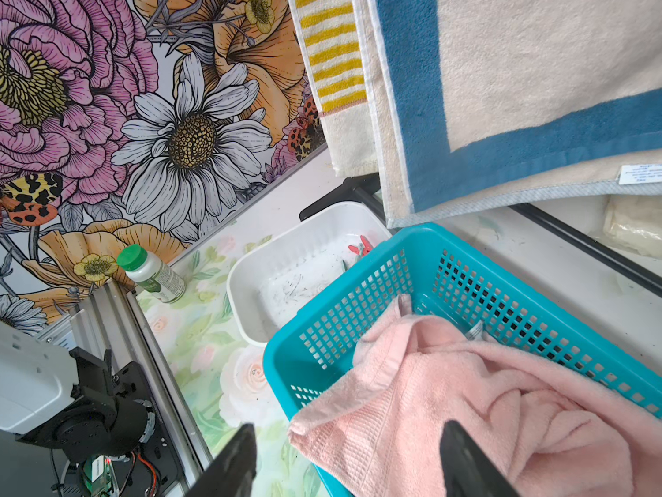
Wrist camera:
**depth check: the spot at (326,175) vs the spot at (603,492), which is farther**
the spot at (326,175)

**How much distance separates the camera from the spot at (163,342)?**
48.9 centimeters

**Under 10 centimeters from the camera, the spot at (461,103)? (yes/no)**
no

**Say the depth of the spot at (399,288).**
40.6 centimeters

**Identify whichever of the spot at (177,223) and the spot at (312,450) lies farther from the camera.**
the spot at (177,223)

